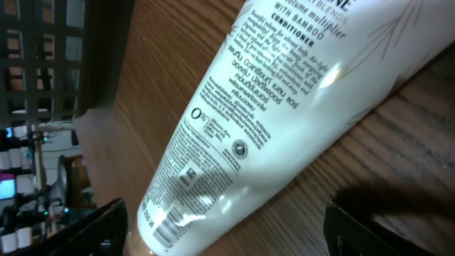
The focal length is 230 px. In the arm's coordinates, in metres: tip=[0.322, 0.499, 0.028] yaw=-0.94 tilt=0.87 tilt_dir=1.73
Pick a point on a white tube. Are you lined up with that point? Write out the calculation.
White tube: at (315, 57)
Spot straight below the gripper: (241, 205)
Gap right in the image ≈ 0.031 m
Gap up in the image ≈ 0.059 m
Image right, in the arm's axes = (cos(yaw), sin(yaw)) = (cos(-0.94), sin(-0.94)) = (0.590, -0.808)
Image up, in the arm's axes = (-sin(yaw), cos(yaw)) = (0.808, 0.590)
Move = gap right × image right + gap up × image up = 0.031 × (0.590, -0.808) + 0.059 × (0.808, 0.590) = (0.066, 0.010) m
New position = tip + move = (0.322, 0.499) + (0.066, 0.010) = (0.388, 0.509) m
Distance to move = √(0.066² + 0.010²) = 0.067 m
Lined up (within 0.02 m)? 0.067 ≥ 0.02, so no
